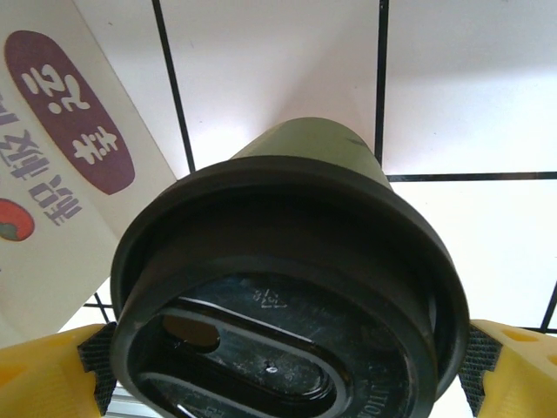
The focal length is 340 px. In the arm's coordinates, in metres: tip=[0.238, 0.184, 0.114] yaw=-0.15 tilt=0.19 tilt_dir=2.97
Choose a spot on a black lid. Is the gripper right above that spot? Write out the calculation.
Black lid: pixel (278, 296)
Going straight down, the gripper lands at: (285, 339)
Error right in the image ≈ 0.002 m
Error up in the image ≈ 0.031 m
Image right, in the arm's axes = (cos(yaw), sin(yaw)) = (cos(-0.15), sin(-0.15)) = (0.989, -0.149)
Image up, in the arm's axes = (-sin(yaw), cos(yaw)) = (0.149, 0.989)
Move = error right × image right + error up × image up = 0.002 × (0.989, -0.149) + 0.031 × (0.149, 0.989) = (0.007, 0.030) m
Goal = tip + move = (0.238, 0.184) + (0.007, 0.030) = (0.245, 0.214) m
Length of the move = √(0.007² + 0.030²) = 0.031 m
Lined up (within 0.02 m)? 0.031 ≥ 0.02, so no
